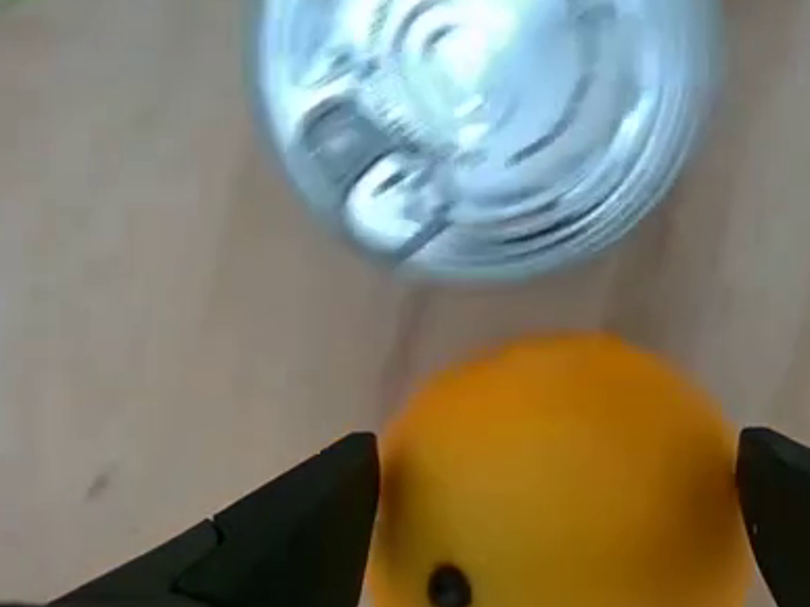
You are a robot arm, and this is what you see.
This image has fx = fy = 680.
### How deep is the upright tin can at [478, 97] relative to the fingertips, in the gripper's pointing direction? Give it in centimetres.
I'd say 3.8 centimetres.

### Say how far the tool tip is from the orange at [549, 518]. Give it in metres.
0.011 metres in a straight line.

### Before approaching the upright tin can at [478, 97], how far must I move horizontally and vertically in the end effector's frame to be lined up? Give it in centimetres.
The gripper should go 1.3 centimetres to the left and 5.4 centimetres up.

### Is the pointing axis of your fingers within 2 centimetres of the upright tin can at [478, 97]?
no

